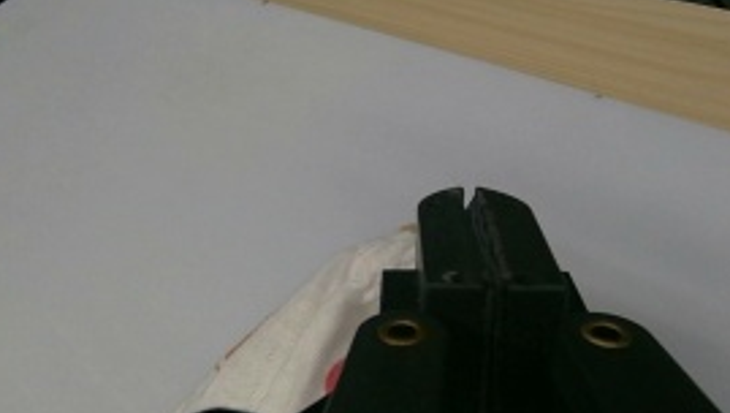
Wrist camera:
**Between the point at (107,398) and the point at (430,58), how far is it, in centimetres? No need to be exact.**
It's about 19 cm.

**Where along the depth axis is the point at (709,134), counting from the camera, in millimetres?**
Around 210 mm.

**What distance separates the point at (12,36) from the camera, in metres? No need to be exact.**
Its depth is about 0.40 m.

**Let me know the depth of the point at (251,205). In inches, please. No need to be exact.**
Roughly 10 in.

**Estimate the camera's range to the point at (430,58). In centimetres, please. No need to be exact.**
Looks like 28 cm.

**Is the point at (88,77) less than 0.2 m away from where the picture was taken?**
no

